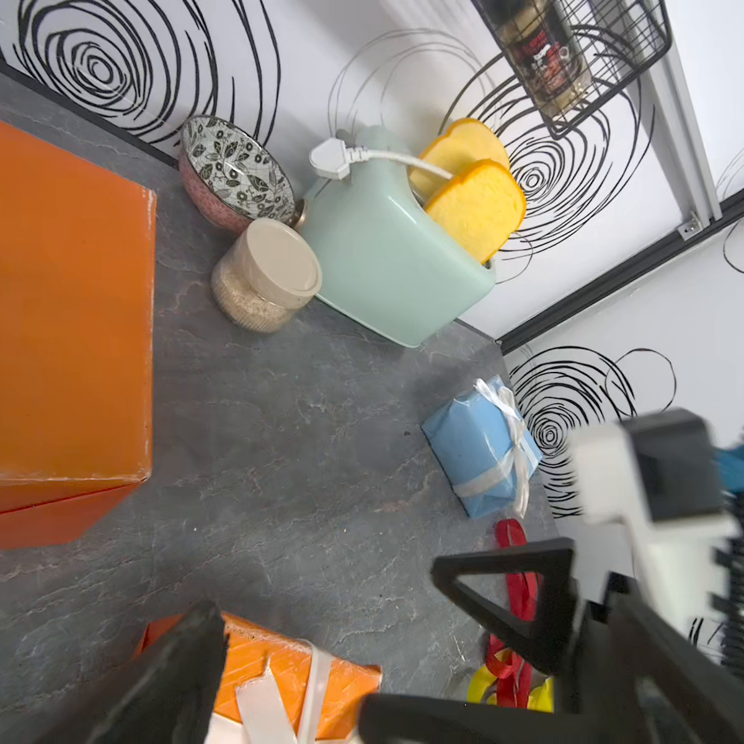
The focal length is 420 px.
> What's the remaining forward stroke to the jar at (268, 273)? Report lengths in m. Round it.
About 0.29 m.
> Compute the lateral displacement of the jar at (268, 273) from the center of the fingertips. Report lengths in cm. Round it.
13 cm to the left.
